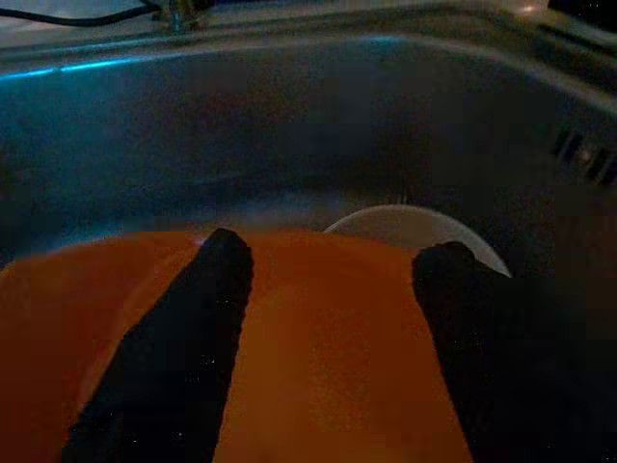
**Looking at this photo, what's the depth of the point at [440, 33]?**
30.2 cm

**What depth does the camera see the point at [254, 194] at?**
35.8 cm

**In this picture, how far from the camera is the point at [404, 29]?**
30.9 cm

